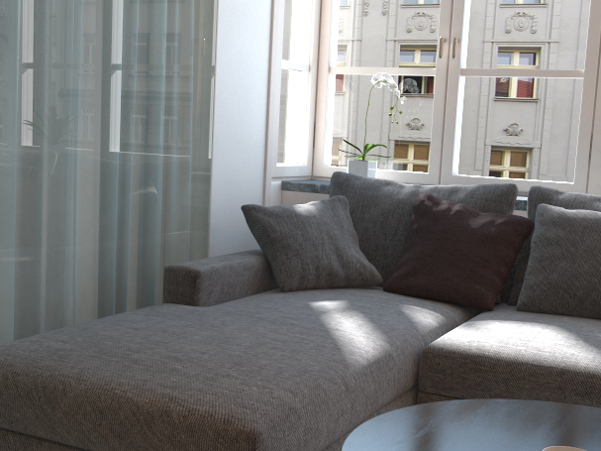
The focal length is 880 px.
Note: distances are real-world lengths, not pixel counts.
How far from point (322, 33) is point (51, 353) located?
264 cm

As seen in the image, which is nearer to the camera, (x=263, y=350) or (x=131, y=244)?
(x=263, y=350)

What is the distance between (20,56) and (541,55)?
59.5m

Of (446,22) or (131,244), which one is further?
(446,22)

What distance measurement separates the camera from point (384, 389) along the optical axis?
252 centimetres

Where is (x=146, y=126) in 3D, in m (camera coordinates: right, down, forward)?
(-0.58, -0.37, 3.29)

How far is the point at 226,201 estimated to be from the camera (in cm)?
384

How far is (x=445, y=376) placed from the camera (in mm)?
2684

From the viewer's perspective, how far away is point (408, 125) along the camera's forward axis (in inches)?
2507

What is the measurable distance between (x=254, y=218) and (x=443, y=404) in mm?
1735

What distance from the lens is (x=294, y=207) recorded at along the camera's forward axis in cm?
358

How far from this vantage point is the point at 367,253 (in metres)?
3.62

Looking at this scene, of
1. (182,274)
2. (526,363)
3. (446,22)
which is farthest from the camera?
(446,22)

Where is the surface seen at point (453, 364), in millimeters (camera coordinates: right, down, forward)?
(471, 425, 2670)

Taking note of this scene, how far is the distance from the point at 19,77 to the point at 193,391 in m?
1.23

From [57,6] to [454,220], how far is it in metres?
1.65

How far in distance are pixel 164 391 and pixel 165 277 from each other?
1077 mm

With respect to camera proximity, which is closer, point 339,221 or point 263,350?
point 263,350

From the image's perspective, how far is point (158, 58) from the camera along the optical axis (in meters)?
3.32

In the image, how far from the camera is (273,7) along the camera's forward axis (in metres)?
4.03

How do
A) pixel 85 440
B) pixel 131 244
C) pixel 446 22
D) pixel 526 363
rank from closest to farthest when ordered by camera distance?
pixel 85 440
pixel 526 363
pixel 131 244
pixel 446 22

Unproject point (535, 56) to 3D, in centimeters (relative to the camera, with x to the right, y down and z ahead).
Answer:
(1570, -1125, 5888)

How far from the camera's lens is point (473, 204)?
11.6 feet
